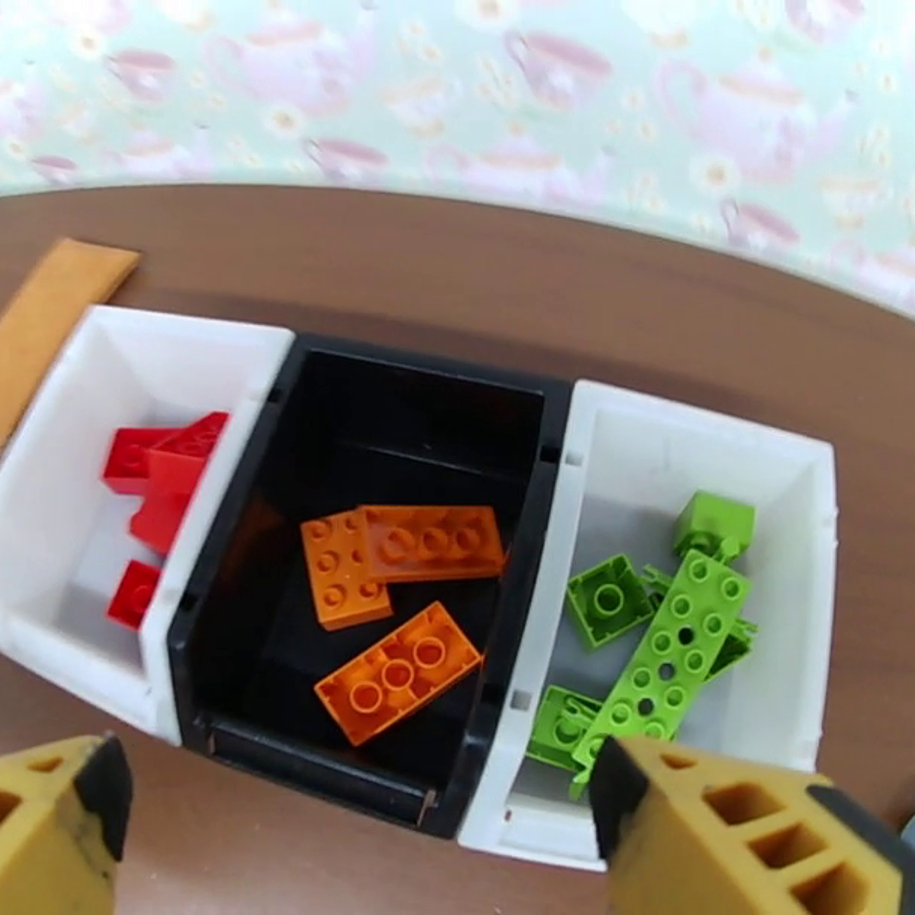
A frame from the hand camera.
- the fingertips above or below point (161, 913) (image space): above
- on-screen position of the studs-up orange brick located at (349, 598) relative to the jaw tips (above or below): above
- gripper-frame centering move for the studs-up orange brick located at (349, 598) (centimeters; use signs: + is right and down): (-1, +9)
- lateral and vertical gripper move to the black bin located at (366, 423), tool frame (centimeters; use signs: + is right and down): (-1, +4)
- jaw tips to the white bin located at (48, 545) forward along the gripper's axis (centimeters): 18
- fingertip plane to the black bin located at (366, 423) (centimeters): 22
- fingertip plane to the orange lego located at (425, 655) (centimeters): 13
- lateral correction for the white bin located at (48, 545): left
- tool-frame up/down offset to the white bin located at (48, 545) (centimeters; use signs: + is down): +9
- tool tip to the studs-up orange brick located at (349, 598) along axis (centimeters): 15
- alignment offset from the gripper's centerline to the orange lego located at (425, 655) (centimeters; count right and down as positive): (+2, +10)
